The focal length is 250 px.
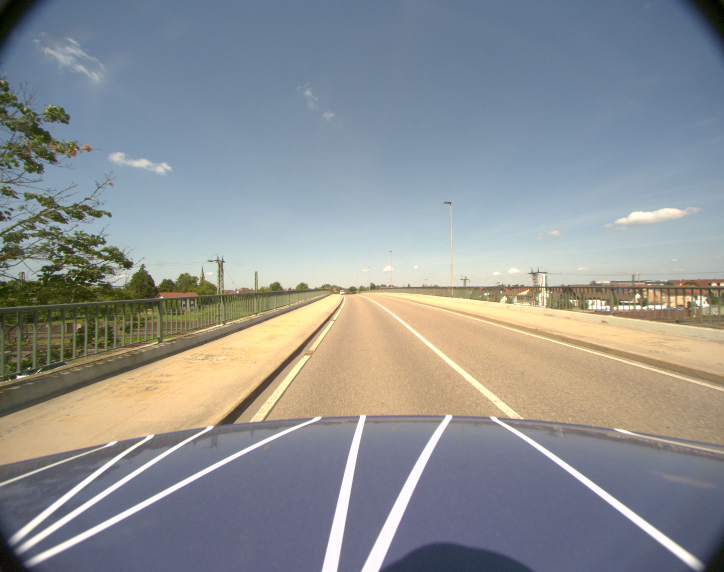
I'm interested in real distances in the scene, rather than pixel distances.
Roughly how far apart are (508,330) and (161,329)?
975 centimetres

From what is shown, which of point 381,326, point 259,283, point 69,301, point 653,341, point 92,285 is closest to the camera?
point 69,301

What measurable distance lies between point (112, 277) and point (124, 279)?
134 centimetres

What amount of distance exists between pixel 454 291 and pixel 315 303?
38.0ft

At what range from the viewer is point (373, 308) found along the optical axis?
730 inches

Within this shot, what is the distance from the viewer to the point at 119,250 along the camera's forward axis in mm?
7547

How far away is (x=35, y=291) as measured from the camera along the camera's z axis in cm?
580

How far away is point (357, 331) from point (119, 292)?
741cm

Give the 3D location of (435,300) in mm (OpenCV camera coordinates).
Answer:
(6259, 1064, 22164)

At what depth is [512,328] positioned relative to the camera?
843 centimetres

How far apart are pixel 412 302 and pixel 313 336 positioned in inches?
649

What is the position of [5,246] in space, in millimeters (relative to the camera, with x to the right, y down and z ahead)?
(-7415, -878, 5264)

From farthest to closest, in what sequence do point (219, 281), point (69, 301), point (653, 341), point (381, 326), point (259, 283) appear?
1. point (259, 283)
2. point (219, 281)
3. point (381, 326)
4. point (653, 341)
5. point (69, 301)

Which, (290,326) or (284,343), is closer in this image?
(284,343)

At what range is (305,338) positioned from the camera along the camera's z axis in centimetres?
761

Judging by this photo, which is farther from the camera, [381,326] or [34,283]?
[381,326]

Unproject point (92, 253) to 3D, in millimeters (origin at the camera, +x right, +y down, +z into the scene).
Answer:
(-6265, -820, 5871)

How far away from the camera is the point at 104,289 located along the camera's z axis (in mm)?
6457

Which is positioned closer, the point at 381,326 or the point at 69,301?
the point at 69,301

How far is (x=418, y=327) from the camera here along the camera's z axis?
31.9ft

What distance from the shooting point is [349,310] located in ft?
57.2

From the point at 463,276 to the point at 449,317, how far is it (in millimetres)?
47444

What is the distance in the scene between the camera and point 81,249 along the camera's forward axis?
18.7ft
